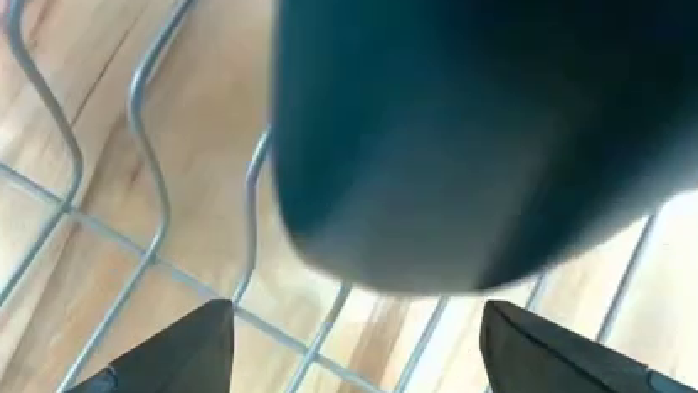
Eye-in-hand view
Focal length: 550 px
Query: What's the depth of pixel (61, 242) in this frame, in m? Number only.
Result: 0.158
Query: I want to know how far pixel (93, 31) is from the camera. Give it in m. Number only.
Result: 0.172
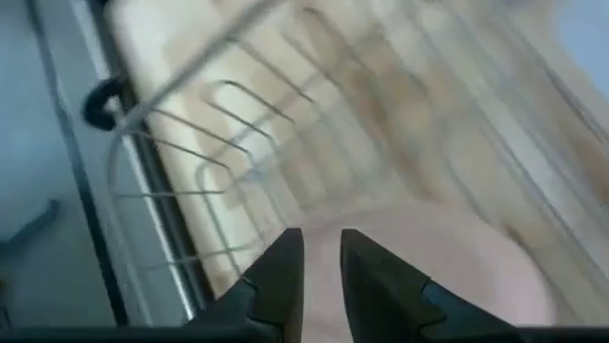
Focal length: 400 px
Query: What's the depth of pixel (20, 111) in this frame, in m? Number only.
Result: 1.937
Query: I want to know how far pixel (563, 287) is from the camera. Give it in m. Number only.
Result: 0.287
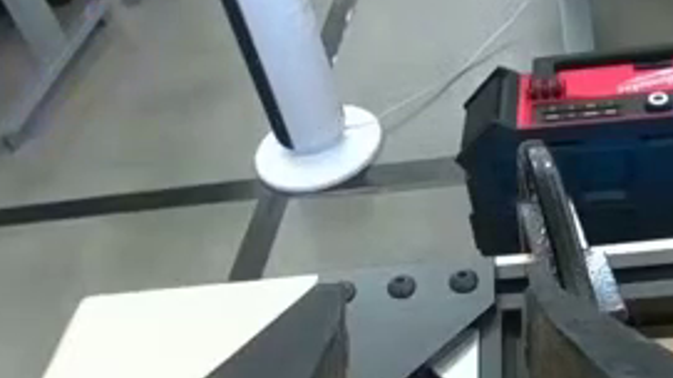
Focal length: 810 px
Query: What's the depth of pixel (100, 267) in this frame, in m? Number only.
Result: 1.727
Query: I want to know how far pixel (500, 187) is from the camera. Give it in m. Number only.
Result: 1.120
